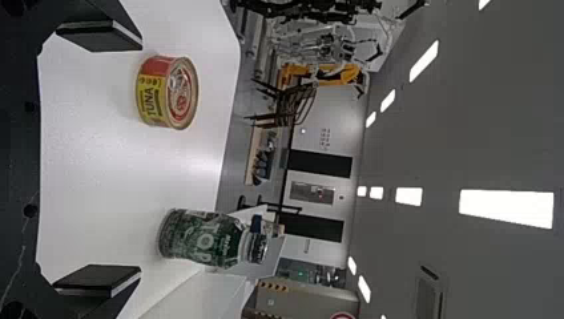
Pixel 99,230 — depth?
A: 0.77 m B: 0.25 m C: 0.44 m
B
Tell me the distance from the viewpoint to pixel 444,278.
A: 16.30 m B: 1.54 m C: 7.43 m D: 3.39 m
D
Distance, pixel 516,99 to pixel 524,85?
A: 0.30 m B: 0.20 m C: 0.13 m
C
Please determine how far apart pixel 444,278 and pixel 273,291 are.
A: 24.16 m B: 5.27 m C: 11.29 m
B
